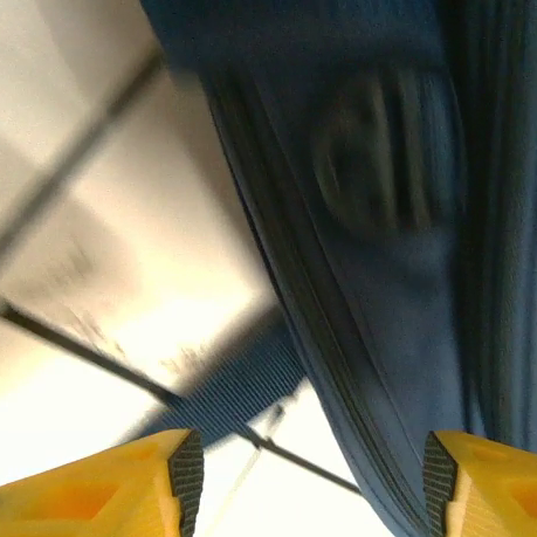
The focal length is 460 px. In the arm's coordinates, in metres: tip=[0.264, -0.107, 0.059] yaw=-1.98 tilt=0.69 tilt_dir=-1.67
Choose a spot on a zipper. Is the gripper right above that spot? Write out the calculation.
Zipper: pixel (264, 201)
Going straight down, the gripper lands at: (197, 363)
Error right in the picture ~ 0.017 m
Error up in the picture ~ 0.047 m
Picture right, in the arm's axes = (cos(yaw), sin(yaw)) = (cos(-1.98), sin(-1.98)) = (-0.398, -0.917)
Picture up, in the arm's axes = (-sin(yaw), cos(yaw)) = (0.917, -0.398)
Move = error right * picture right + error up * picture up = 0.017 * (-0.398, -0.917) + 0.047 * (0.917, -0.398) = (0.036, -0.034) m
Target = tip + move = (0.264, -0.107) + (0.036, -0.034) = (0.300, -0.141) m
Length of the move = sqrt(0.036**2 + (-0.034)**2) = 0.050 m
Lined up (within 0.02 m)? 0.050 >= 0.02, so no
